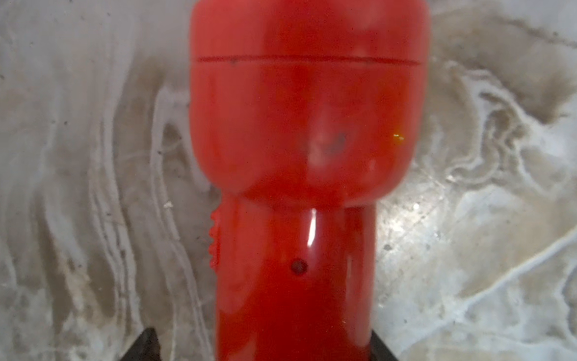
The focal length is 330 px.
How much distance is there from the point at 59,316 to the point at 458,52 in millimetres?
142

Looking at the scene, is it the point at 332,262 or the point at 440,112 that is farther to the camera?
the point at 440,112

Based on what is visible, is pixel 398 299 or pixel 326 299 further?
pixel 398 299

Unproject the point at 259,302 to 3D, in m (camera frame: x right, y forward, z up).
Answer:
(-0.006, 0.064, -0.021)

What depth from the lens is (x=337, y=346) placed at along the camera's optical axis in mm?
67

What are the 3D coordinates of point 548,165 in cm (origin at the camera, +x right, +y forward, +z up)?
(6.9, 9.7, 0.4)

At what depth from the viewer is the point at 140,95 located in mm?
91

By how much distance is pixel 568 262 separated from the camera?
4.05 inches

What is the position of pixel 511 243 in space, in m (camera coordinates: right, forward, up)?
(0.062, 0.101, -0.016)

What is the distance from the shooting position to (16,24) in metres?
0.085

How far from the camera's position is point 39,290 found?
0.337ft

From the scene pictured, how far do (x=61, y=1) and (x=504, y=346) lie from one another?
0.524ft

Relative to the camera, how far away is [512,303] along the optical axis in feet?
0.346

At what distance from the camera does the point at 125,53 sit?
88 millimetres

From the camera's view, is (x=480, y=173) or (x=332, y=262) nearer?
(x=332, y=262)

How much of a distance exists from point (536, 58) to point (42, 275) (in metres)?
0.156

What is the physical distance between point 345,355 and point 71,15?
0.106 m

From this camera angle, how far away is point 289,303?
0.206 feet

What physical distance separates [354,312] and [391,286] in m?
0.040

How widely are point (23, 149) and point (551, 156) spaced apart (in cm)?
15.2

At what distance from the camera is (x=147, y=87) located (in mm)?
90
